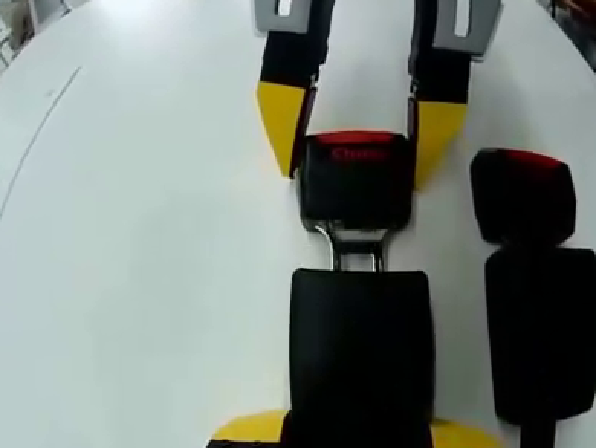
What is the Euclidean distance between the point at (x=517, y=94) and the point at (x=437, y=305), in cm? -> 17.8 centimetres
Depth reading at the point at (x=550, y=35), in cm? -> 22.7 centimetres
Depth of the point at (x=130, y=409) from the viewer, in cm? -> 13.4 centimetres
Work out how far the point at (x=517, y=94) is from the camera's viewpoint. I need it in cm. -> 18.8 centimetres
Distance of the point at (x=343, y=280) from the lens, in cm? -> 11.7 centimetres
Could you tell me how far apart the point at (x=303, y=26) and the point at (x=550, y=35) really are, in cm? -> 31.3 centimetres
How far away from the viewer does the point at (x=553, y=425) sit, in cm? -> 8.5 centimetres
